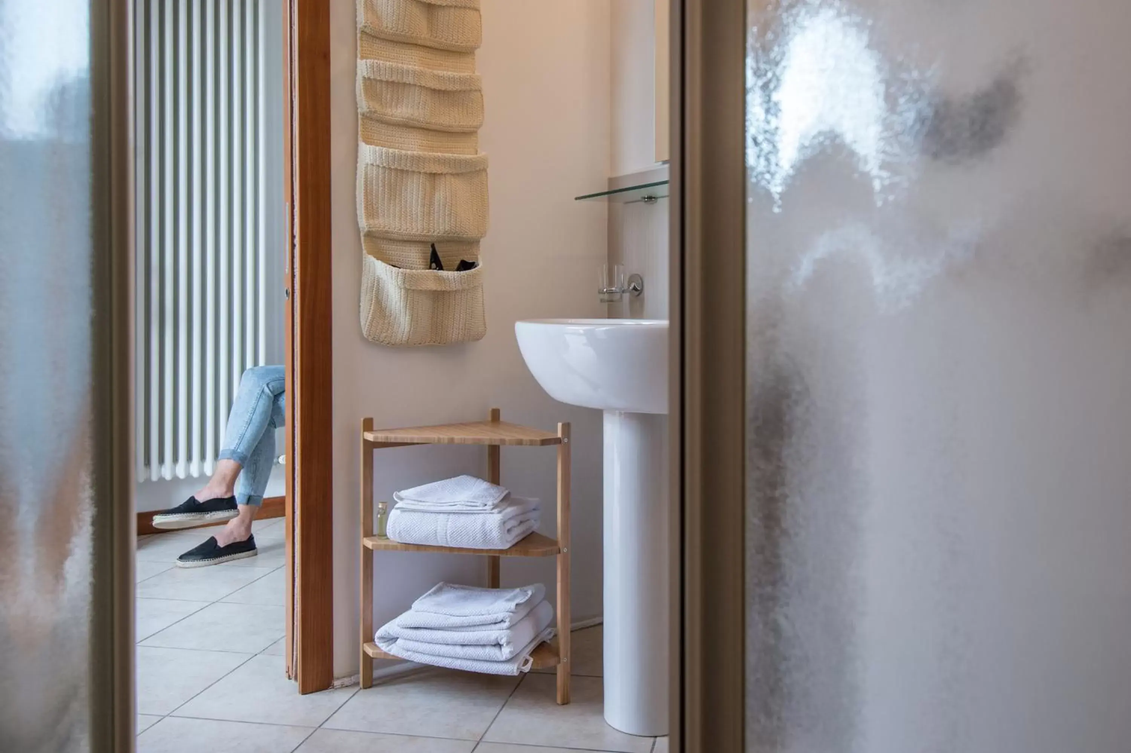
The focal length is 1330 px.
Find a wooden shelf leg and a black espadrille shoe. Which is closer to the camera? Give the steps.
Wooden shelf leg: at (562, 563), depth ≈ 267.6 cm
Black espadrille shoe: at (197, 512), depth ≈ 387.4 cm
Depths: 267.6 < 387.4
Closer: wooden shelf leg
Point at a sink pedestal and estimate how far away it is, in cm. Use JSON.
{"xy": [630, 492], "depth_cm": 252.1}
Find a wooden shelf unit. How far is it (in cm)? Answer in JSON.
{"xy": [523, 548], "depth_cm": 264.8}
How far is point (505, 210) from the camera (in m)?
2.94
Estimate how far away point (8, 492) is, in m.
1.59
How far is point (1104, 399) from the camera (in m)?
1.40
